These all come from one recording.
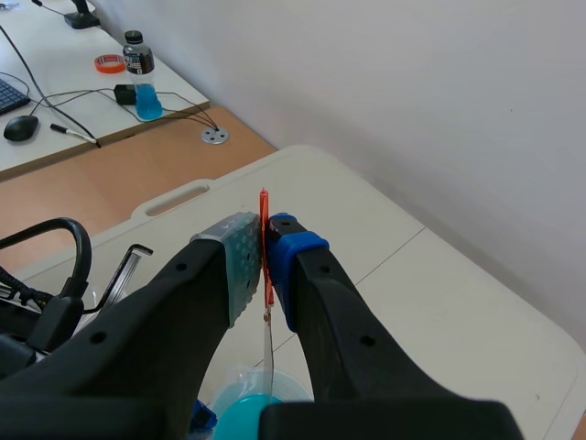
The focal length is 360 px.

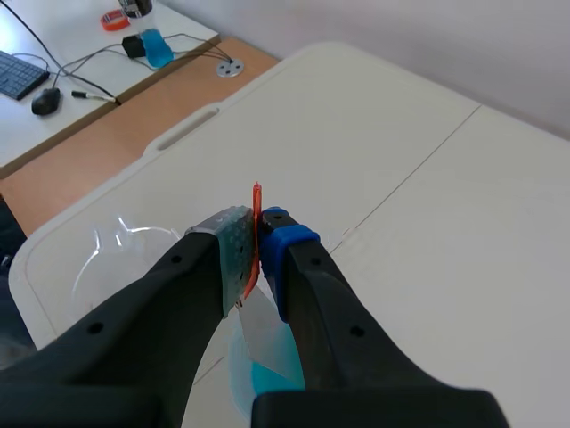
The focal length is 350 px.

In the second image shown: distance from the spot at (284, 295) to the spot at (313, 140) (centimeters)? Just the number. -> 35.1
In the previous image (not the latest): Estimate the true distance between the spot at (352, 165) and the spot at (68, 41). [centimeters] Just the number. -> 112.4
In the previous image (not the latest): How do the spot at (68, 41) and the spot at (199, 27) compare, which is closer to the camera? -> spot at (199, 27)
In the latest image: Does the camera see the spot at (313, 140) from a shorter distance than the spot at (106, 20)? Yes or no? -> Yes.
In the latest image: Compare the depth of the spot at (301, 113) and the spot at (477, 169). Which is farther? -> spot at (301, 113)
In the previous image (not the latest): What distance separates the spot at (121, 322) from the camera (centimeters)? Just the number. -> 6.7
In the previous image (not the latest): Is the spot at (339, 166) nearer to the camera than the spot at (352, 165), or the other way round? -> spot at (339, 166)
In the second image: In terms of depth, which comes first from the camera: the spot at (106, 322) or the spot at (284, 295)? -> spot at (106, 322)
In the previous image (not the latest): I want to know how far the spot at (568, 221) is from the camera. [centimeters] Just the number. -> 52.6
